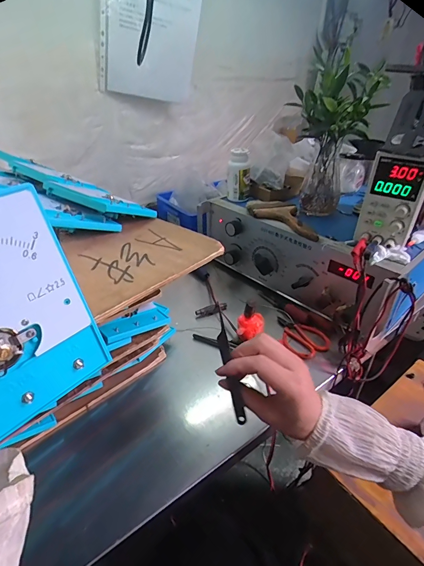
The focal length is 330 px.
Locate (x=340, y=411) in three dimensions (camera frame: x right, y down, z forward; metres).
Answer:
(0.139, 0.139, 0.355)

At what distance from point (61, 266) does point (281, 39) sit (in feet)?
4.054

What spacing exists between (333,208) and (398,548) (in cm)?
56.8

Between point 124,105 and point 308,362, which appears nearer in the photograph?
point 308,362

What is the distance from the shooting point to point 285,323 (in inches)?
24.43

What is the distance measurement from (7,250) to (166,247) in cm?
23.3

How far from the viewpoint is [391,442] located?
33.8 centimetres

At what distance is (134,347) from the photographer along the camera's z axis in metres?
0.441

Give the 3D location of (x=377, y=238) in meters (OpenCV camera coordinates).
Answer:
(0.274, -0.074, 0.541)

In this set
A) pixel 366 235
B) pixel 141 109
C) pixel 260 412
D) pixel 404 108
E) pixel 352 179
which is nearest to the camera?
pixel 260 412

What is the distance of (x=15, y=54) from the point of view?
0.654 meters

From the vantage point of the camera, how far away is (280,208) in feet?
2.164

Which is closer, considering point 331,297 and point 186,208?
point 331,297

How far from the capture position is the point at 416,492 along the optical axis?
0.327m

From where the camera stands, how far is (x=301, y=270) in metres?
0.629

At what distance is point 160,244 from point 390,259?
0.371 m

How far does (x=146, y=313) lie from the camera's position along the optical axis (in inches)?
18.16

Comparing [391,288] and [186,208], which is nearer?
[391,288]

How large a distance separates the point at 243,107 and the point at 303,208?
1.863 ft

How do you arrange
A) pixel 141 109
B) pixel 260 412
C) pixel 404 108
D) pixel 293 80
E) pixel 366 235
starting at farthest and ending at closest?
pixel 293 80 > pixel 141 109 > pixel 366 235 > pixel 404 108 > pixel 260 412

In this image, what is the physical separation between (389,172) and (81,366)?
19.62 inches

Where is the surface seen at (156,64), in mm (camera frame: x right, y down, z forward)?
(-134, -527, 791)

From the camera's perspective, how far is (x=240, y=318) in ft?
1.929
